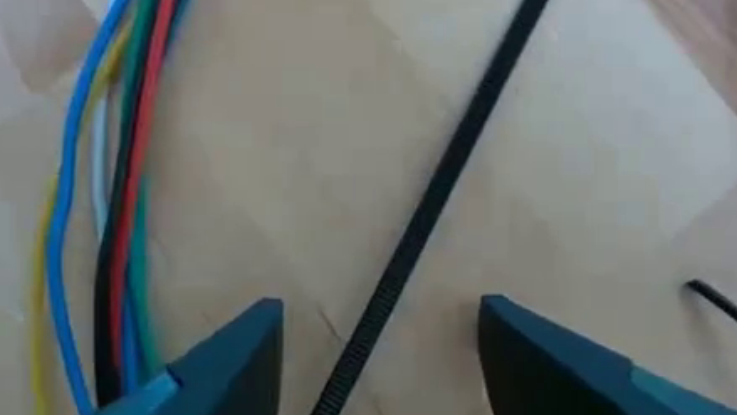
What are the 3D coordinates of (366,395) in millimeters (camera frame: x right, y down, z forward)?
(0, 38, 108)

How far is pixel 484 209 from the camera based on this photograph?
0.111 meters

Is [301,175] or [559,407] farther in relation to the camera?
[301,175]

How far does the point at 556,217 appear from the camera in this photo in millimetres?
112

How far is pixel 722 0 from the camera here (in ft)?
0.381

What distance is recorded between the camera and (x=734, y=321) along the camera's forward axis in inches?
4.41

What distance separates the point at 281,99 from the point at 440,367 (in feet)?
0.206

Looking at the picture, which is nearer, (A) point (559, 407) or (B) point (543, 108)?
(A) point (559, 407)

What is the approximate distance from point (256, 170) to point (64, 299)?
0.155 feet

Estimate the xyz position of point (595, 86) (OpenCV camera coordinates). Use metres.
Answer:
(0.046, -0.024, 0.114)

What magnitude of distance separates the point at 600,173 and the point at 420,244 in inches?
1.55

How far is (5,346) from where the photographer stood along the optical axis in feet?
0.352

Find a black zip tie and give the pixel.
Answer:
[430,210]

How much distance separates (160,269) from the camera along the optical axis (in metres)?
0.108

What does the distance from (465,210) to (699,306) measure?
0.051 meters

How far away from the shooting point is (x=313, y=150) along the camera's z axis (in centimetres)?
11.1

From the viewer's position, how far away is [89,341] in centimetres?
10.7
